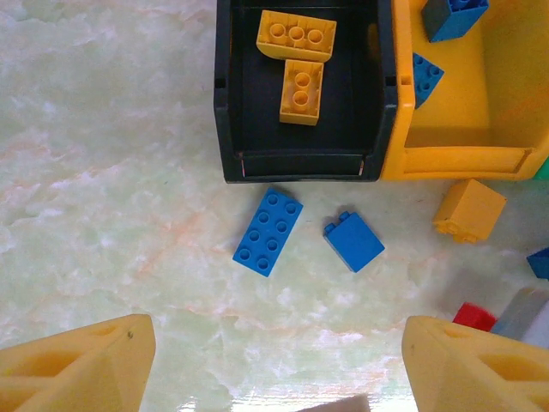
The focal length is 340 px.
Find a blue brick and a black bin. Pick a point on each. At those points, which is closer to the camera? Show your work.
Blue brick: pixel (260, 248), depth ≈ 26.6 cm
Black bin: pixel (353, 107), depth ≈ 29.3 cm
Compare the depths: 26.6 < 29.3
Answer: blue brick
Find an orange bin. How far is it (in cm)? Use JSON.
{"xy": [481, 126], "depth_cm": 29.5}
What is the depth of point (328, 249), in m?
0.285
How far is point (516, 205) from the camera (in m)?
0.291
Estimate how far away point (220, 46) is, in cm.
22.4
